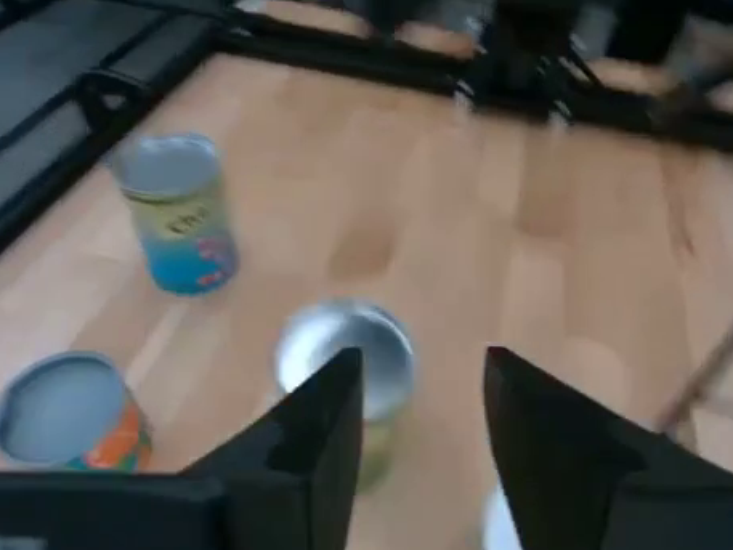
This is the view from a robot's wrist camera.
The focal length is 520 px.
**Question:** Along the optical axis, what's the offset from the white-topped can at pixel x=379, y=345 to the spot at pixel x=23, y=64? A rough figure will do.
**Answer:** ~1.95 meters

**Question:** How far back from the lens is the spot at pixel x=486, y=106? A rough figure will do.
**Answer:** ~0.59 meters

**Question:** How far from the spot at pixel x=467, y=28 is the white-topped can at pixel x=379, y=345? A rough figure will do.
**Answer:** ~0.61 meters

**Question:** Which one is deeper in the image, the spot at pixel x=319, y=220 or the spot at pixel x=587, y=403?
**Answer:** the spot at pixel x=319, y=220

